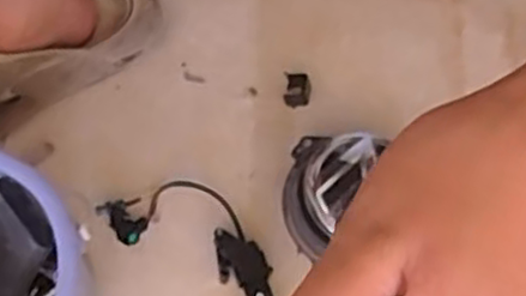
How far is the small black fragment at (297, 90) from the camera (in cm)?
79.2
